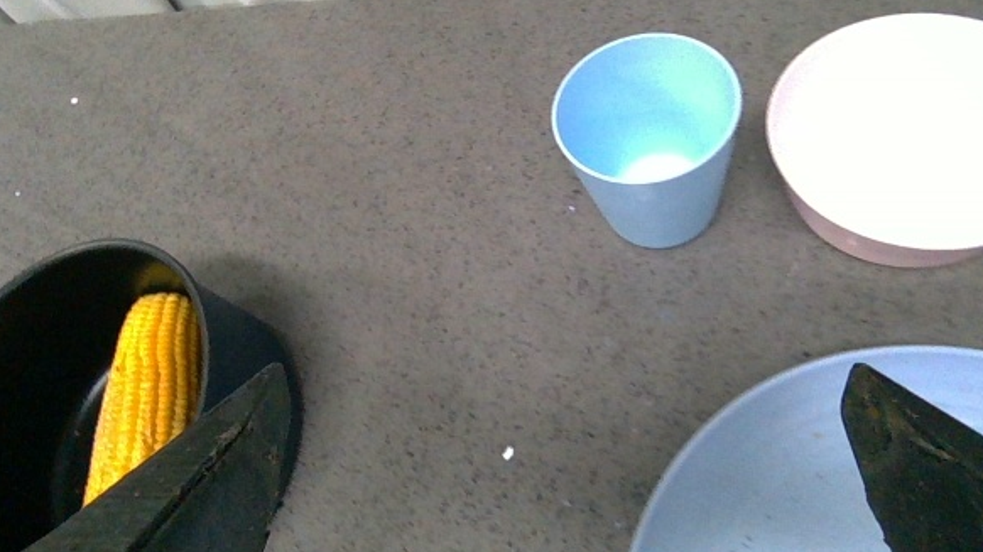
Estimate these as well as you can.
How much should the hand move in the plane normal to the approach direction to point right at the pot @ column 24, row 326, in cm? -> Left: 26.0 centimeters and down: 15.2 centimeters
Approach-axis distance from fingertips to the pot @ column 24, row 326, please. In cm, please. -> About 20.5 centimeters
